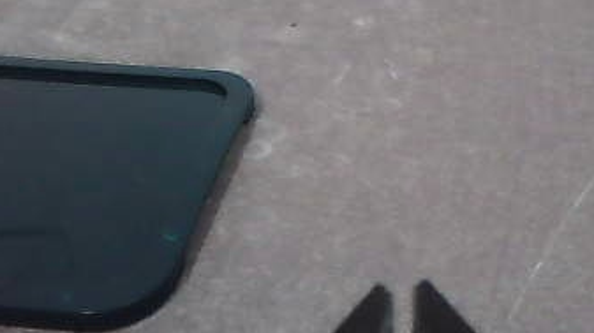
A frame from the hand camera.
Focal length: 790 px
Depth to the dark tray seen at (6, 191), please. Give it in centimetres.
about 31.9 cm

Which way should the end effector shift to line up with the dark tray, left or right?
left

